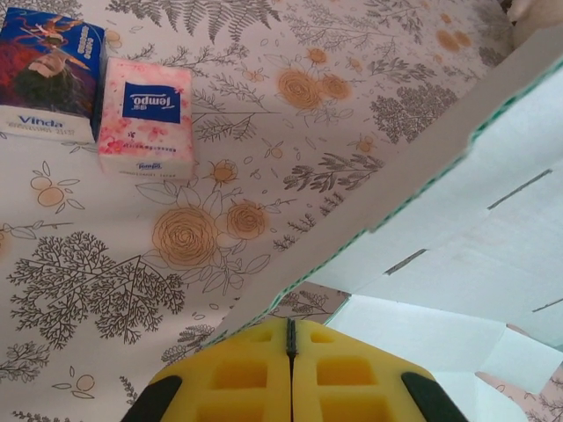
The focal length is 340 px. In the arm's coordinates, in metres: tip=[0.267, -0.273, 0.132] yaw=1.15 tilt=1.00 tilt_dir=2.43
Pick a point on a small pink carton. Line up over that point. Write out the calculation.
Small pink carton: at (145, 138)
Where the gripper would land: (205, 364)
Offset right in the image ≈ -0.053 m
Offset up in the image ≈ 0.118 m
Image right, in the arm's axes = (cos(yaw), sin(yaw)) = (cos(1.15), sin(1.15)) = (0.408, 0.913)
Image up, in the arm's axes = (-sin(yaw), cos(yaw)) = (-0.913, 0.408)
Move = offset right × image right + offset up × image up = -0.053 × (0.408, 0.913) + 0.118 × (-0.913, 0.408) = (-0.129, 0.000) m
Target = tip + move = (0.267, -0.273) + (-0.129, 0.000) = (0.138, -0.273) m
Length of the move = √((-0.129)² + 0.000²) = 0.129 m
Lined up already (within 0.02 m)? 0.129 ≥ 0.02, so no
